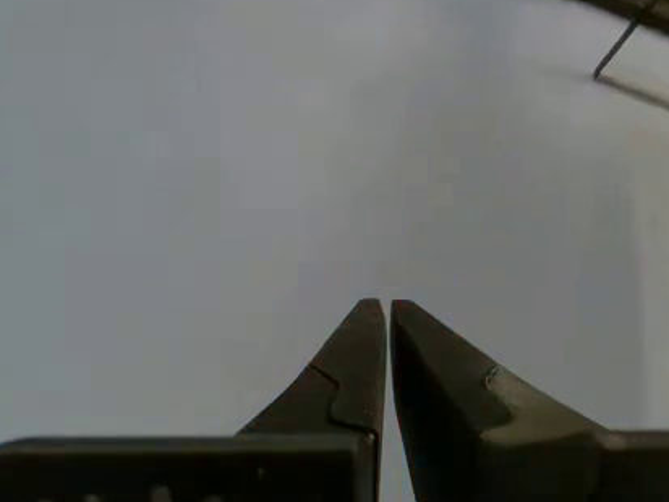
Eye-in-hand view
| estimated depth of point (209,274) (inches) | 11.4 |
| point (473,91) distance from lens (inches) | 16.3 |
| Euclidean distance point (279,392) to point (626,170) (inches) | 12.5 |
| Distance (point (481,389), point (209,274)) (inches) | 9.3 |
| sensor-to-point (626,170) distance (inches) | 15.8 |
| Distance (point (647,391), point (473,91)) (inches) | 9.7 |
